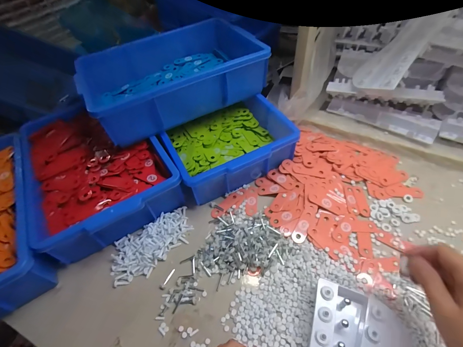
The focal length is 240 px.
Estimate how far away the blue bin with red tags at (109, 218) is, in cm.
50.9
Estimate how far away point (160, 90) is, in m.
0.494
